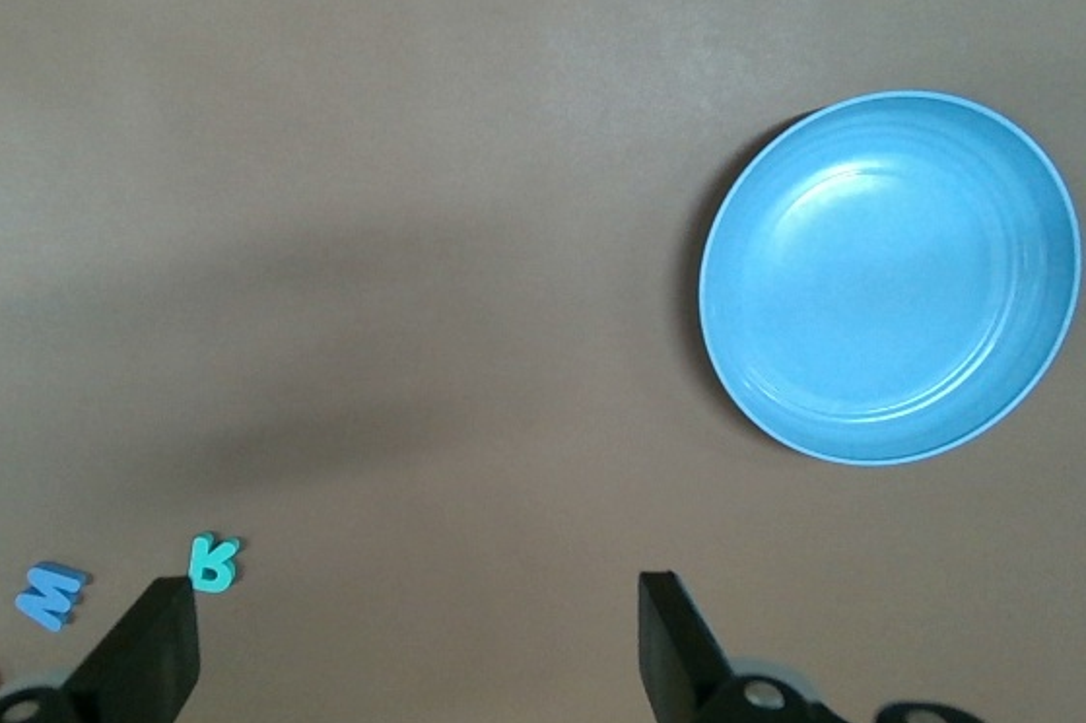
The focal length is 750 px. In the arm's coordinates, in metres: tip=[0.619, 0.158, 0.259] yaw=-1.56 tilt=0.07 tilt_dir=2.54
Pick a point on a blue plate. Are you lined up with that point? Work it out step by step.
Blue plate: pixel (894, 257)
Spot straight below the gripper: (463, 336)
Gap right in the image ≈ 0.234 m
Gap up in the image ≈ 0.042 m
Image right, in the arm's axes = (cos(yaw), sin(yaw)) = (cos(-1.56), sin(-1.56)) = (0.011, -1.000)
Image up, in the arm's axes = (-sin(yaw), cos(yaw)) = (1.000, 0.011)
Move = gap right × image right + gap up × image up = 0.234 × (0.011, -1.000) + 0.042 × (1.000, 0.011) = (0.045, -0.234) m
Target = tip + move = (0.619, 0.158) + (0.045, -0.234) = (0.664, -0.076) m
Distance to move = √(0.045² + (-0.234)²) = 0.238 m
Lined up (within 0.02 m)? 0.238 ≥ 0.02, so no
